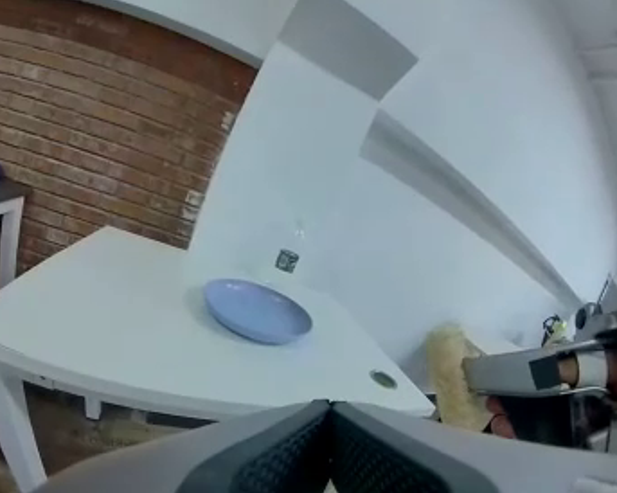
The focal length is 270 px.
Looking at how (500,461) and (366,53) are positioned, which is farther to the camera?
(366,53)

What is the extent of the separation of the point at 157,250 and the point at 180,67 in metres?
0.655

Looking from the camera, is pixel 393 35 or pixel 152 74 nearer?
pixel 393 35

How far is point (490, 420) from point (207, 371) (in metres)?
0.354

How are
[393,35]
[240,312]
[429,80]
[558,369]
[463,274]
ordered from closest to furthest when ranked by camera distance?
[558,369] < [240,312] < [393,35] < [429,80] < [463,274]

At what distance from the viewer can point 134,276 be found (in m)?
0.530

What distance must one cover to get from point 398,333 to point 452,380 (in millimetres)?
1504

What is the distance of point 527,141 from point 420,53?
1.072 metres

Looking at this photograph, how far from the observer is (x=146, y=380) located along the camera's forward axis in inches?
11.42

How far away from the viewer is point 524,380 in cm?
13.0

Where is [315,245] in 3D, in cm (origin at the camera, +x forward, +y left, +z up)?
(97.6, -2.6, 0.4)

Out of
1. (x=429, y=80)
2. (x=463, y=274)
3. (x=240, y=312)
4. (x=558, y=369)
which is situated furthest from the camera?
(x=463, y=274)

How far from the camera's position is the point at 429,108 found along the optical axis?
1028 mm

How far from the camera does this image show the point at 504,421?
0.145m

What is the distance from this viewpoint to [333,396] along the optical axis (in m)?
0.411

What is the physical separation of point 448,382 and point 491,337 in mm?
2250

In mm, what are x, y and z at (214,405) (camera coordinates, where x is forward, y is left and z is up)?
(313, 126, -206)

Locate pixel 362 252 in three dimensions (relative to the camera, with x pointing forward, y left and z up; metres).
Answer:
(1.291, -0.260, -0.028)

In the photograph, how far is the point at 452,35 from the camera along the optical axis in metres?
0.970

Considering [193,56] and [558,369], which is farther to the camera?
[193,56]

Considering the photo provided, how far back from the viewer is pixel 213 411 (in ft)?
1.029

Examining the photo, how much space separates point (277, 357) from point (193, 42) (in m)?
1.056

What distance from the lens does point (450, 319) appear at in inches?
65.73
